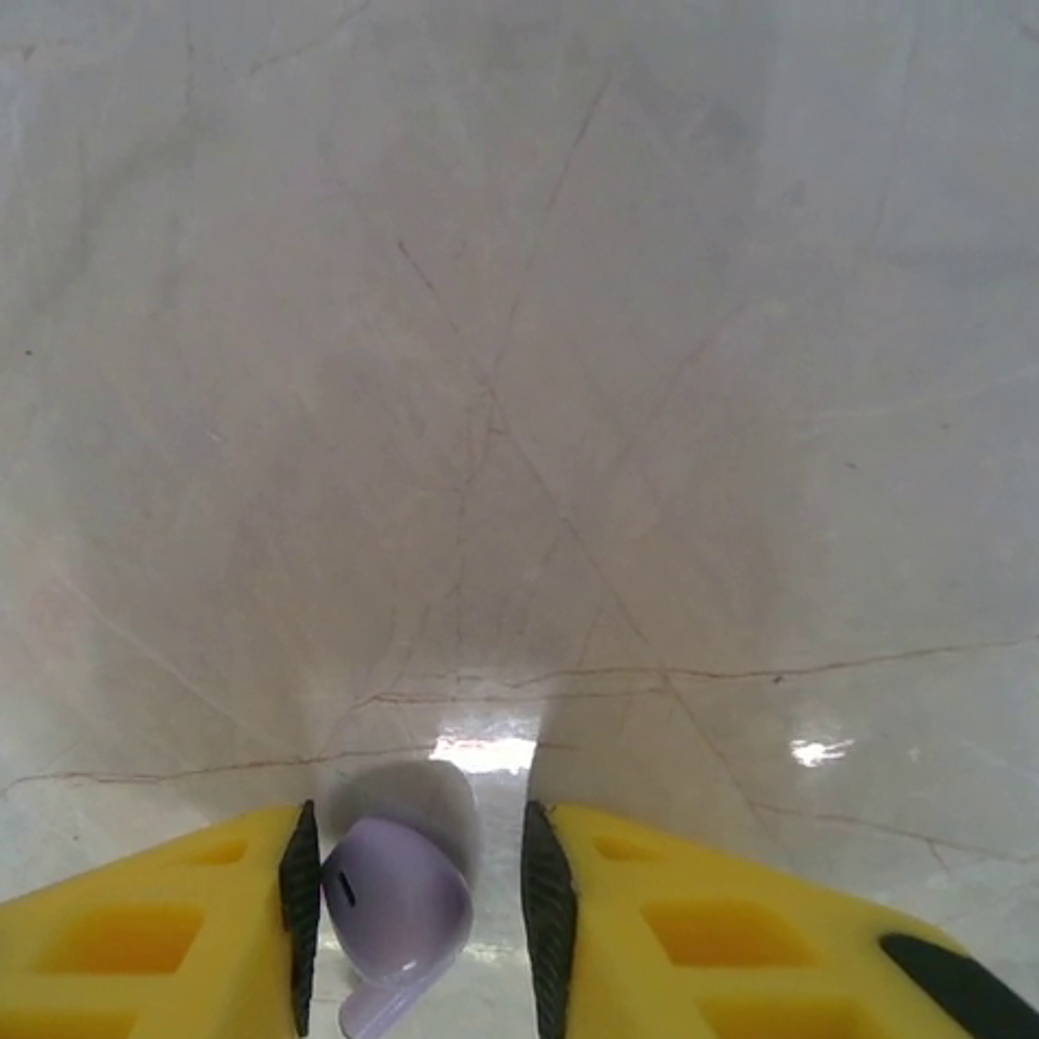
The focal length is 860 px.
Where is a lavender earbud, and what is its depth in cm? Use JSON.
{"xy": [399, 894], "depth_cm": 8.8}
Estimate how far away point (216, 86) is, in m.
0.068
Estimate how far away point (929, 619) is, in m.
0.076
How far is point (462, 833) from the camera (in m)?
0.094
